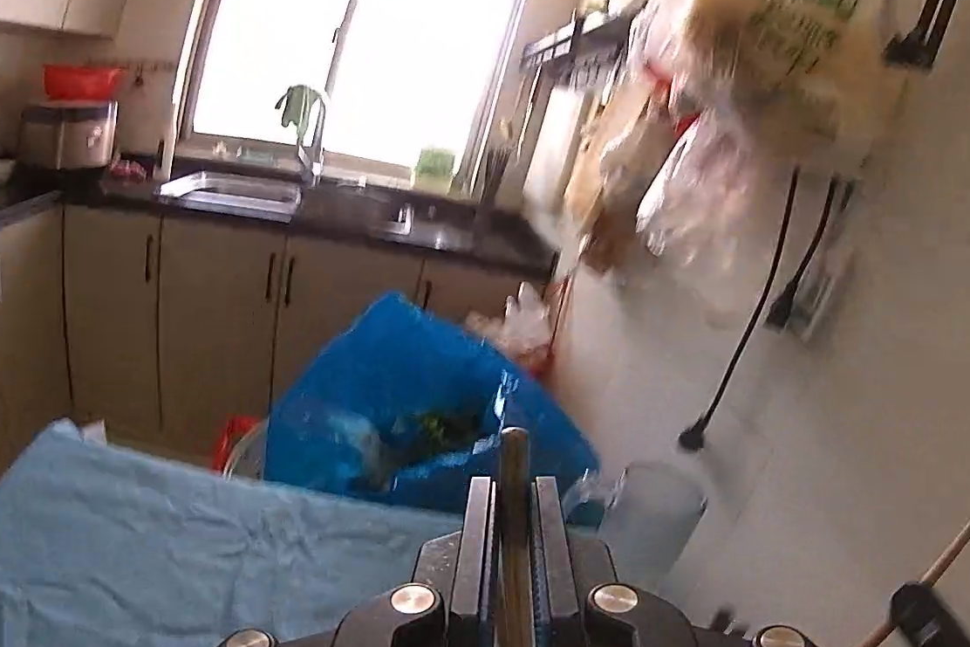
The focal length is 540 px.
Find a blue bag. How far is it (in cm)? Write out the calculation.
Location: (342, 430)
Edge pixels: (297, 382), (578, 430)
Apparent size = sqrt((578 - 297)^2 + (430 - 382)^2) = 285 px
Physical size ≈ 41.0 cm
Depth = focal length * physical size / apparent size = 540 * 41.0 / 285 = 77.7 cm
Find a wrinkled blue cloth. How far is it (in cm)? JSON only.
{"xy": [105, 568], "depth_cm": 32.8}
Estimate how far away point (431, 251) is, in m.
1.36
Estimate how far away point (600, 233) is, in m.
0.99
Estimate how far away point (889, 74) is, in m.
0.37
